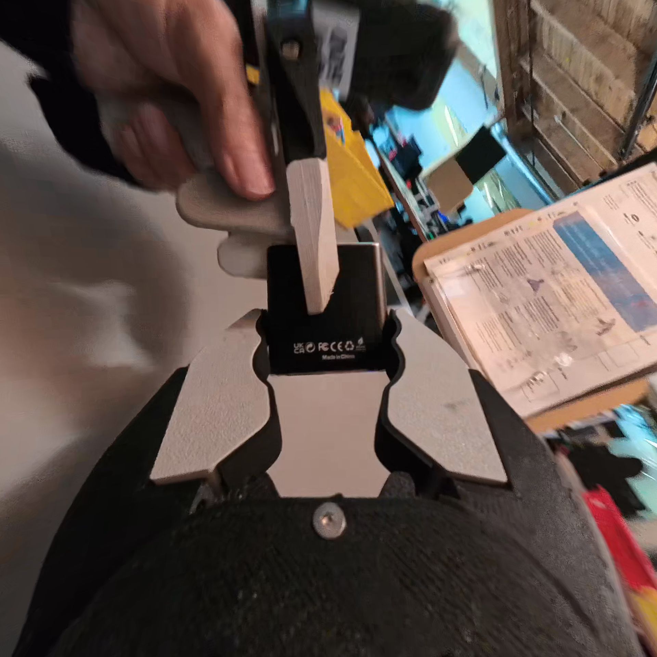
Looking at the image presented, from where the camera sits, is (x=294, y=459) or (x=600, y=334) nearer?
(x=294, y=459)

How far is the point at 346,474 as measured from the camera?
0.252 m

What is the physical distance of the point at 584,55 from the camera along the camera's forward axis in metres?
4.094

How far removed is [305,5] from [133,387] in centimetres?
18.7

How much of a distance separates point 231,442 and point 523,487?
6.6cm

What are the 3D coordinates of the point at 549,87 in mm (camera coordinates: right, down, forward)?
(3851, -4209, 4806)

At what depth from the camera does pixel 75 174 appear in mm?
181

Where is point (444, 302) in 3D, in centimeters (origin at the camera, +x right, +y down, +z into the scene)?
(19.0, -4.3, 45.1)

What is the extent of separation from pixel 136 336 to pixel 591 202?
674 millimetres

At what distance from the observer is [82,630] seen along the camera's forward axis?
0.127 feet

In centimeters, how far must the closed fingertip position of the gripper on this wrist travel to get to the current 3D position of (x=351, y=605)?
11.5

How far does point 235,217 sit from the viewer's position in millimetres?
105

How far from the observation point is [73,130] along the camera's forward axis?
0.128 meters

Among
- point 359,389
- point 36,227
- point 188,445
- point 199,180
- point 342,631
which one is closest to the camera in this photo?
point 342,631

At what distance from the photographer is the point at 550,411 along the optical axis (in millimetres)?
401

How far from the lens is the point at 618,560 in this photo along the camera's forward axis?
1217 mm

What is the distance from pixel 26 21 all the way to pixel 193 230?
13.7cm

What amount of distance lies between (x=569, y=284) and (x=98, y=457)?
1.944 feet

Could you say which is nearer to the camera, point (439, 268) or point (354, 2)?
point (354, 2)

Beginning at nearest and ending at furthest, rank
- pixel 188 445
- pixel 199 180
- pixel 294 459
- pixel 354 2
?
1. pixel 188 445
2. pixel 199 180
3. pixel 354 2
4. pixel 294 459

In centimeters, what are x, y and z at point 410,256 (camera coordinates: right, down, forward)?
(61.5, -53.8, 205.9)

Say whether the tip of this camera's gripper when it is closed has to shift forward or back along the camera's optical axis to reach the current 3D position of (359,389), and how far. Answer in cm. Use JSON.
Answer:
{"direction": "forward", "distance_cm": 19.2}

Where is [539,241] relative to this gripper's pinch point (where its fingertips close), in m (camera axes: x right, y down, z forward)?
(0.352, -0.137, 0.315)

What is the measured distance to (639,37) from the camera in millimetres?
3194

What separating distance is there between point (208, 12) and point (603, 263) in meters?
0.587

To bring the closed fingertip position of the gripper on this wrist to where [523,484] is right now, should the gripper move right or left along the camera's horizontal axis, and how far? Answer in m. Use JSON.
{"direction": "right", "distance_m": 0.042}

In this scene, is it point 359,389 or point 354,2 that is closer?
point 354,2
